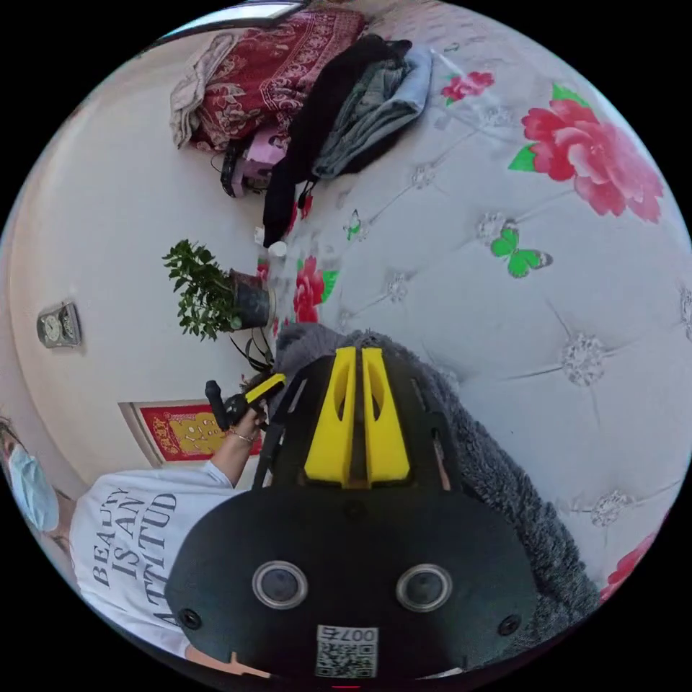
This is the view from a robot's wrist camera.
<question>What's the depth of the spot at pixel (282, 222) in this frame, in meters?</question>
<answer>The spot at pixel (282, 222) sits about 0.587 meters away.</answer>
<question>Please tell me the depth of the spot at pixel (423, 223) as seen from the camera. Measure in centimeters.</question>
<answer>The spot at pixel (423, 223) sits about 17.9 centimeters away.</answer>
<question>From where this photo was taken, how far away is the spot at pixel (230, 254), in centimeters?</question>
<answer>It's 91.4 centimeters away.</answer>
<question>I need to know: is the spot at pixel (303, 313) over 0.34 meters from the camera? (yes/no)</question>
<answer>Yes</answer>
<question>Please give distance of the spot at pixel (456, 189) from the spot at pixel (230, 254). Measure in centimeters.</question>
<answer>Straight line: 114.0 centimeters.</answer>
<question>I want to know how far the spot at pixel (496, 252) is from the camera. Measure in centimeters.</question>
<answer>I'd estimate 12.3 centimeters.</answer>
